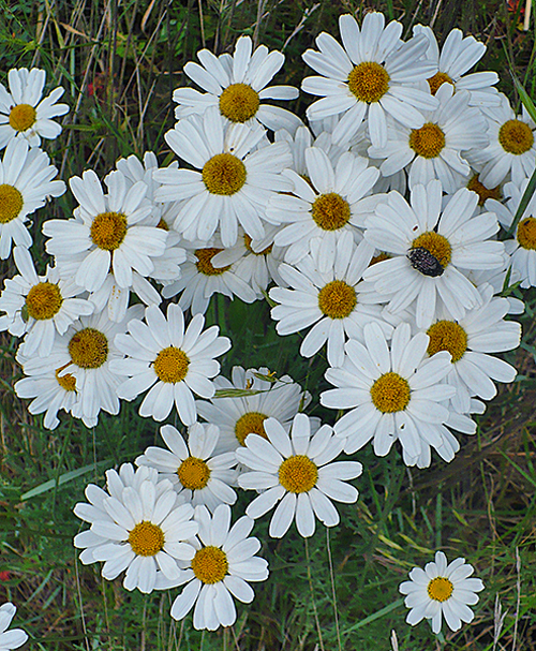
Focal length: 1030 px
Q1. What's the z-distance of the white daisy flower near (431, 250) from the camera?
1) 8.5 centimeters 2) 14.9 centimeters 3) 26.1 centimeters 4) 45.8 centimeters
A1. 3

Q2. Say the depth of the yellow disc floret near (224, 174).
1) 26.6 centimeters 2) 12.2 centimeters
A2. 1

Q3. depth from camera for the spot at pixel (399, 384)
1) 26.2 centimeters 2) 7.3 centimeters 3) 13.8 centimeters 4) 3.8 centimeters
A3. 1

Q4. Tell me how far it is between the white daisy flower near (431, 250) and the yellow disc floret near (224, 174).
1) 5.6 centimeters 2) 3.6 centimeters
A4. 1

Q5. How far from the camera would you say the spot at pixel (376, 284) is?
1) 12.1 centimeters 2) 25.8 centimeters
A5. 2

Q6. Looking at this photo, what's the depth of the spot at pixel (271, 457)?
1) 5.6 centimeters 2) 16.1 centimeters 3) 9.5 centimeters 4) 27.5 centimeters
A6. 4

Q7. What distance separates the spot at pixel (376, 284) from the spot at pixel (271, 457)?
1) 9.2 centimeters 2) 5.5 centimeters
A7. 2

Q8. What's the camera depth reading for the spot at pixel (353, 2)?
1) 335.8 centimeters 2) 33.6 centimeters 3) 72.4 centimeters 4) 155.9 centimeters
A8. 2

